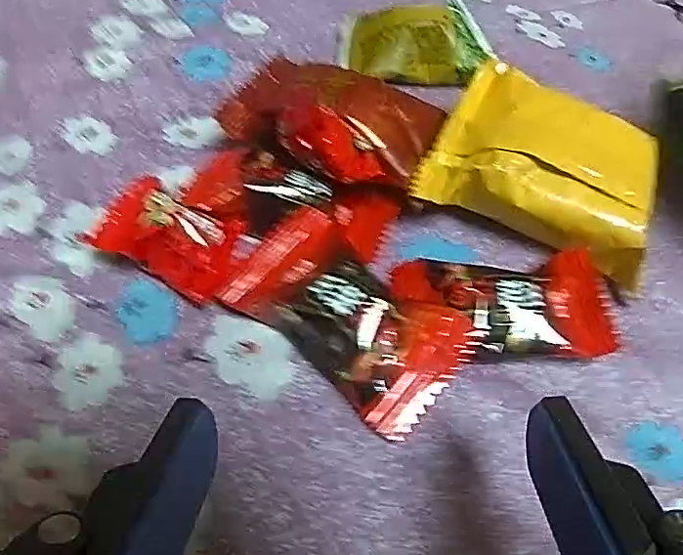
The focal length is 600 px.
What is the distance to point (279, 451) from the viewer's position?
0.141 meters

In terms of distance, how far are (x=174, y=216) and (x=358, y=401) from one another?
7.1 centimetres

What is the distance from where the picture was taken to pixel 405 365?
150 mm

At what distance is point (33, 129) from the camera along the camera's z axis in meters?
0.195

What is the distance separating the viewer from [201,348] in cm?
15.6

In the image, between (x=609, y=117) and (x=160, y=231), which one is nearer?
(x=160, y=231)

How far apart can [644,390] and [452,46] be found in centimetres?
15.6

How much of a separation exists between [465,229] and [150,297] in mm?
102

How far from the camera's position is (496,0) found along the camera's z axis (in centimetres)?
31.4

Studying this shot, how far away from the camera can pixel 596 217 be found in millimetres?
170

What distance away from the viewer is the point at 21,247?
0.160 metres

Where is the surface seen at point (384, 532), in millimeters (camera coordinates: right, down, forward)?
(9, 59, 131)

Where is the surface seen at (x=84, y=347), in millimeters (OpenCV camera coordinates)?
(-68, 19, 148)

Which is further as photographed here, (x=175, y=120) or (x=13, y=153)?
(x=175, y=120)

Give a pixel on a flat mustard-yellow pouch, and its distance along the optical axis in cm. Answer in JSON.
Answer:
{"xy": [547, 177], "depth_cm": 17.3}

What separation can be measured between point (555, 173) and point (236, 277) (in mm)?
99

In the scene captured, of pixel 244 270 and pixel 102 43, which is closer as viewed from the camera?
pixel 244 270

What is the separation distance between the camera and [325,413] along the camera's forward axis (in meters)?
0.149
